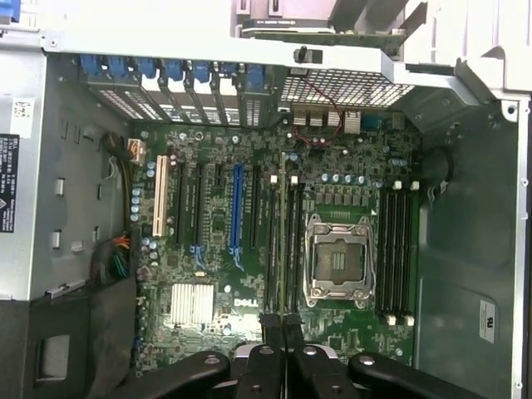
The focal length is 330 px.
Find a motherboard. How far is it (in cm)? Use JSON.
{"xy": [261, 220], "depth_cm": 36.4}
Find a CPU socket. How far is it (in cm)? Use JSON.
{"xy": [338, 253], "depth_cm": 36.4}
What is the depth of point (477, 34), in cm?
40.1
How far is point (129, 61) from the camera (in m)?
0.248
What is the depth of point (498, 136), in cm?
25.2
